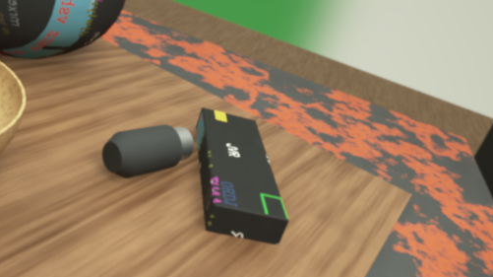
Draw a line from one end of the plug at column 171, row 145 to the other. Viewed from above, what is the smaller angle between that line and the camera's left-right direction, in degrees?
About 49 deg.
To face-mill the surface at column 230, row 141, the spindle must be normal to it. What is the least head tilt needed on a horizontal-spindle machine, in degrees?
About 90 deg.
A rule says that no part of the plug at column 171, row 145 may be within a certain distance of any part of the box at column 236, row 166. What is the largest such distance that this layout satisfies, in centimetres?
About 0.7 centimetres.
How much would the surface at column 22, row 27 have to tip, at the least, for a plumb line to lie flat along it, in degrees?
About 25 deg.
